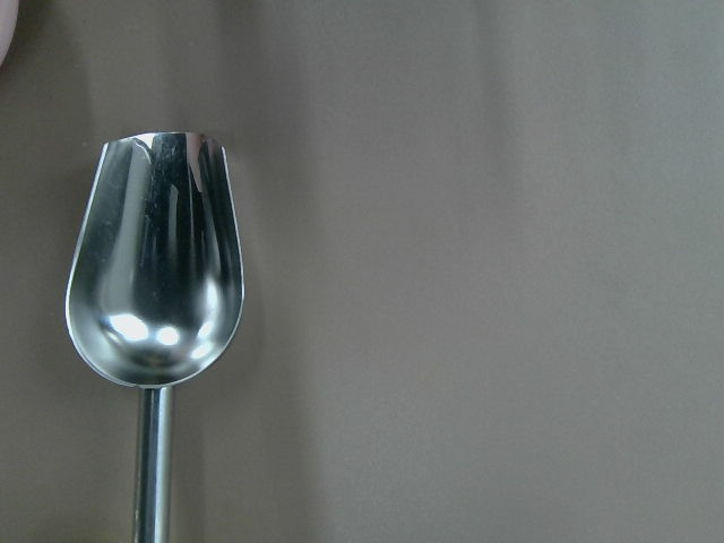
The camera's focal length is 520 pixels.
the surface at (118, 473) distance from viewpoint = 13.1in
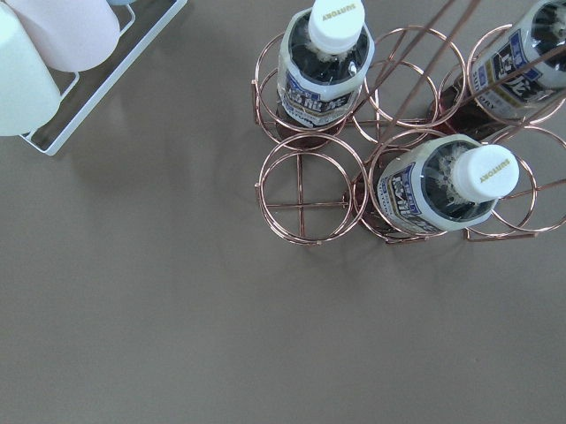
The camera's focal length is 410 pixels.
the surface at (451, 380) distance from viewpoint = 16.4in
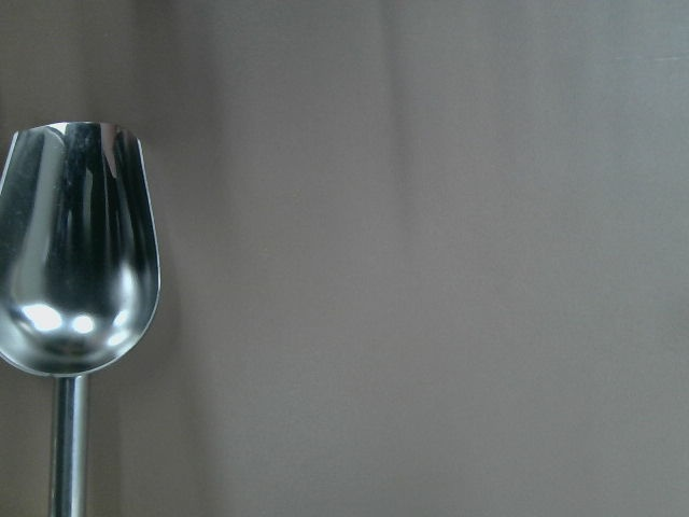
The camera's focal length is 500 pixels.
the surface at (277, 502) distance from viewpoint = 13.4in
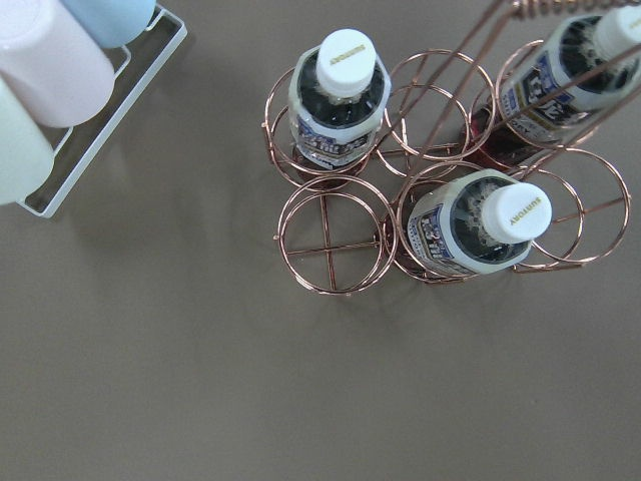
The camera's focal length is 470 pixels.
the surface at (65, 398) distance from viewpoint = 16.6in
